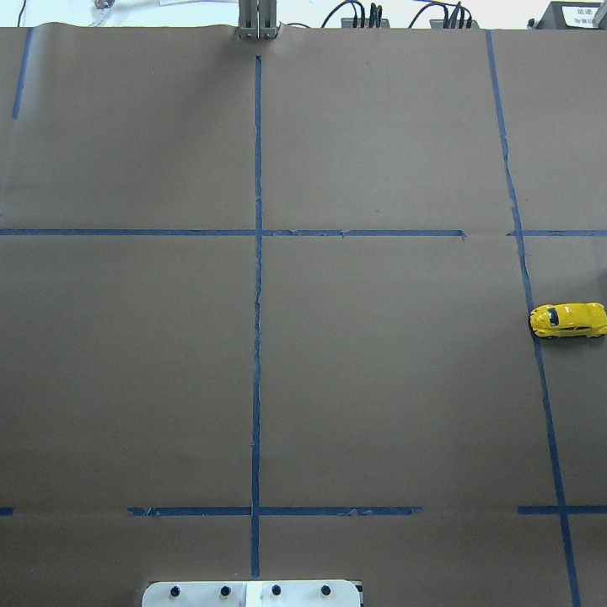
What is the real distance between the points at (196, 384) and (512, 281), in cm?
48.4
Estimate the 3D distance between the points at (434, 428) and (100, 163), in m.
0.645
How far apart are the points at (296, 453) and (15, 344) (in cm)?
42.0
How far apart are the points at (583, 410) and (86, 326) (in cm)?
70.5
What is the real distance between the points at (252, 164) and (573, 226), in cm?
50.4
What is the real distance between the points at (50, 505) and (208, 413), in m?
0.232
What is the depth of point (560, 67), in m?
1.019
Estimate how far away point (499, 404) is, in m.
0.813
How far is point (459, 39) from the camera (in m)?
1.036
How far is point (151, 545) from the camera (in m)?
0.740
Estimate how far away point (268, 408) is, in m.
0.801
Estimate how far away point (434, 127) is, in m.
0.973
